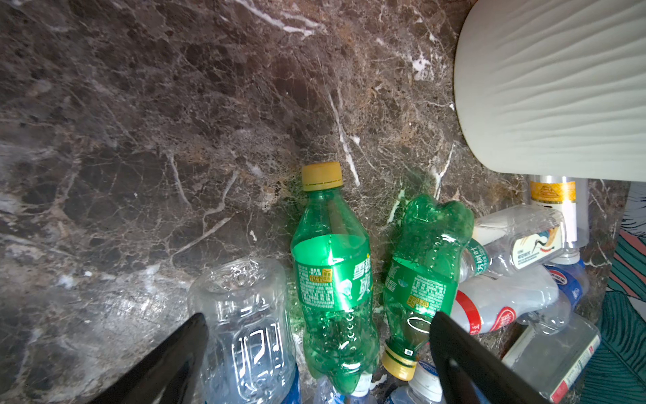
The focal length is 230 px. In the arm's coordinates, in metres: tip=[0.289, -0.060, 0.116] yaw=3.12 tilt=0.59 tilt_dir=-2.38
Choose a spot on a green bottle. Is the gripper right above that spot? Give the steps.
Green bottle: at (330, 244)
Spot straight below the gripper: (260, 253)
Offset right in the image ≈ 0.037 m
Offset up in the image ≈ 0.015 m
Image right, in the arm's axes = (cos(yaw), sin(yaw)) = (cos(3.12), sin(3.12)) = (-1.000, 0.022)
Image up, in the arm's axes = (-sin(yaw), cos(yaw)) = (-0.022, -1.000)
Move = offset right * image right + offset up * image up = 0.037 * (-1.000, 0.022) + 0.015 * (-0.022, -1.000) = (-0.037, -0.014) m
New position = tip + move = (0.289, -0.060) + (-0.037, -0.014) = (0.252, -0.074) m
Distance to move = sqrt((-0.037)^2 + (-0.014)^2) = 0.040 m
Lined up (within 0.02 m)? 0.040 >= 0.02, so no
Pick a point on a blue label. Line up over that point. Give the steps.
Blue label: at (566, 281)
Spot straight below the gripper: (260, 253)
Offset right in the image ≈ 0.422 m
Offset up in the image ≈ -0.080 m
Image right, in the arm's axes = (cos(yaw), sin(yaw)) = (cos(3.12), sin(3.12)) = (-1.000, 0.022)
Image up, in the arm's axes = (-sin(yaw), cos(yaw)) = (-0.022, -1.000)
Move = offset right * image right + offset up * image up = 0.422 * (-1.000, 0.022) + (-0.080) * (-0.022, -1.000) = (-0.420, 0.089) m
New position = tip + move = (0.289, -0.060) + (-0.420, 0.089) = (-0.131, 0.029) m
Distance to move = sqrt((-0.420)^2 + 0.089^2) = 0.429 m
Already lined up (within 0.02 m)? 0.429 >= 0.02, so no
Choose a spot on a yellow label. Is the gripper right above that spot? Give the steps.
Yellow label: at (559, 192)
Spot straight below the gripper: (260, 253)
Offset right in the image ≈ 0.398 m
Offset up in the image ≈ 0.040 m
Image right, in the arm's axes = (cos(yaw), sin(yaw)) = (cos(3.12), sin(3.12)) = (-1.000, 0.022)
Image up, in the arm's axes = (-sin(yaw), cos(yaw)) = (-0.022, -1.000)
Move = offset right * image right + offset up * image up = 0.398 * (-1.000, 0.022) + 0.040 * (-0.022, -1.000) = (-0.399, -0.031) m
New position = tip + move = (0.289, -0.060) + (-0.399, -0.031) = (-0.110, -0.091) m
Distance to move = sqrt((-0.399)^2 + (-0.031)^2) = 0.400 m
Lined up (within 0.02 m)? 0.400 >= 0.02, so no
